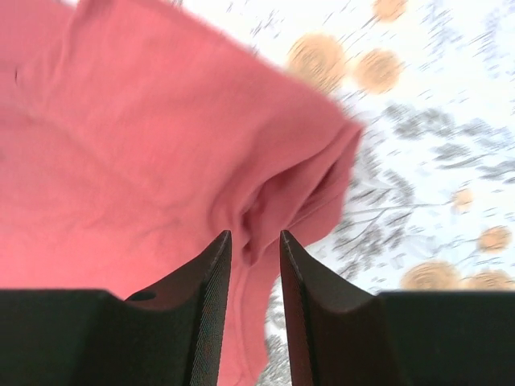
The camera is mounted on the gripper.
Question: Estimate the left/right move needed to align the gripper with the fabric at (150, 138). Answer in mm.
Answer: 77 left

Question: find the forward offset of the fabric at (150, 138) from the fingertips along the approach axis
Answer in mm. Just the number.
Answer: 98

